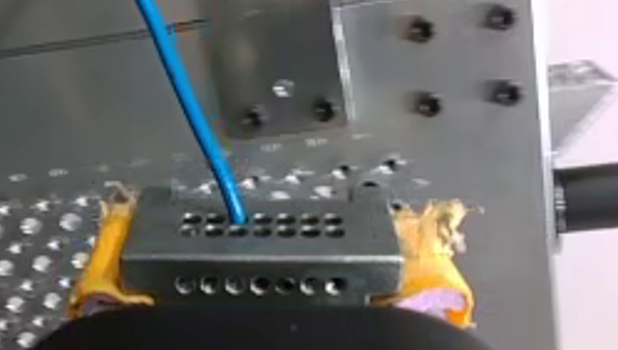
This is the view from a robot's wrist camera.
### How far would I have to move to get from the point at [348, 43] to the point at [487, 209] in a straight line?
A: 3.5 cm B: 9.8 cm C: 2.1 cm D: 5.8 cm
B

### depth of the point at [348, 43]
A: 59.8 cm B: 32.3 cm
B

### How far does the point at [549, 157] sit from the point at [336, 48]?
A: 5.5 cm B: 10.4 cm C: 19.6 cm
B

